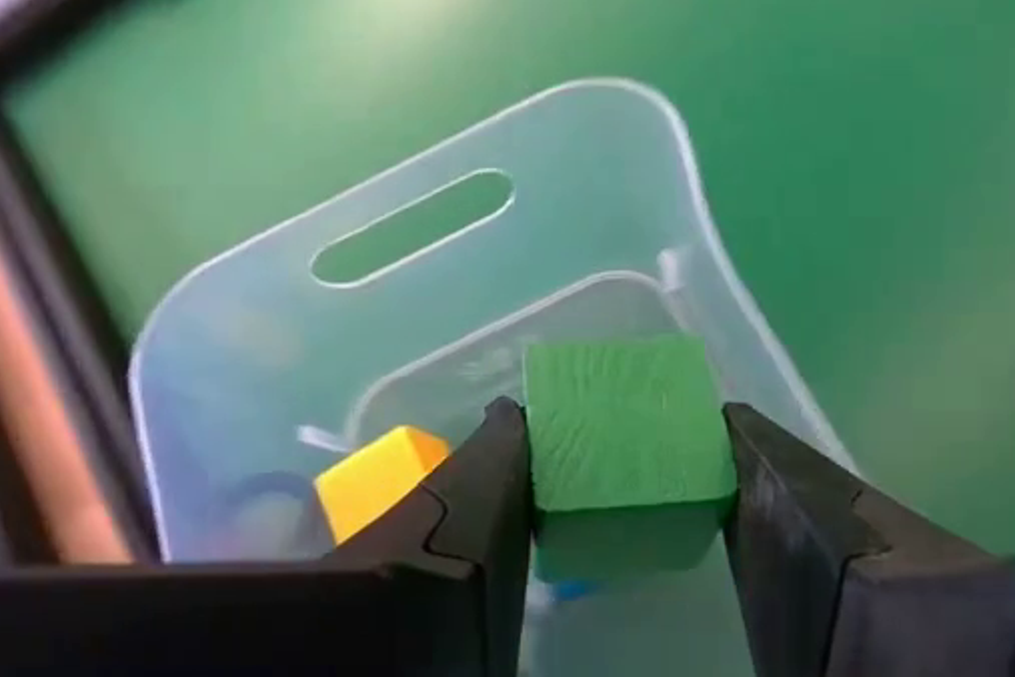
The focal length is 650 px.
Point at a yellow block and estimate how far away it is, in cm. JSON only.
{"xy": [379, 485], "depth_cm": 18.1}
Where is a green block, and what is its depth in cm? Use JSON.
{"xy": [625, 443], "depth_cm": 9.2}
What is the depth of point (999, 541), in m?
0.18
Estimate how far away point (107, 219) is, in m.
0.28
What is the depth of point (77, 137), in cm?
30.3
